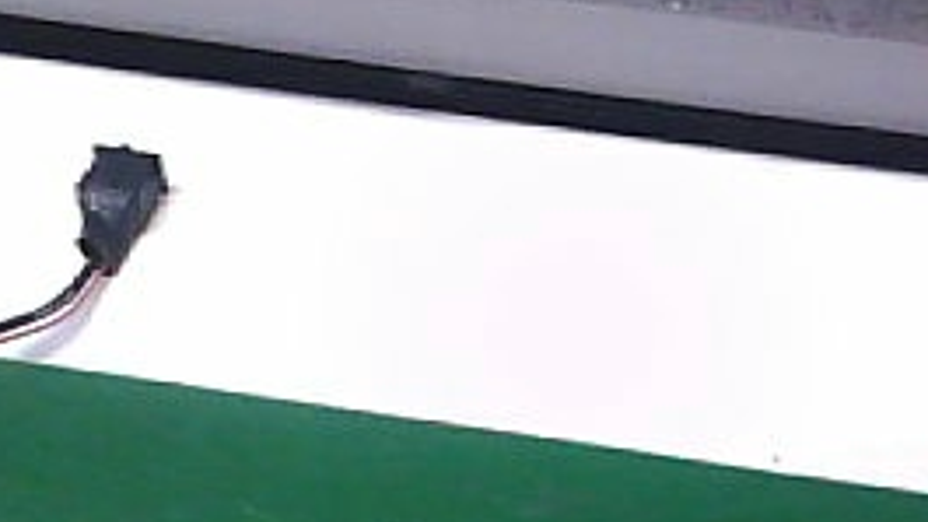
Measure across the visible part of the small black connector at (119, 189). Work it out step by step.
Actual span ≈ 3.5 cm
Endpoints: (84, 255), (140, 153)
Apparent span = √((140 - 84)² + (255 - 153)²) = 116 px
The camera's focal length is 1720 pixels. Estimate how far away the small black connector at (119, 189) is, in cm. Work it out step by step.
Distance from the camera = focal length · actual span / apparent span = 1720 · 3.5 / 116 = 51.9 cm
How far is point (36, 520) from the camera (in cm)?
34.8
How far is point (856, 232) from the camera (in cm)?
50.4
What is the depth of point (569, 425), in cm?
45.7
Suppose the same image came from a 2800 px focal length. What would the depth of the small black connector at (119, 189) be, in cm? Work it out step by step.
Distance from the camera = focal length · actual span / apparent span = 2800 · 3.5 / 116 = 84.5 cm
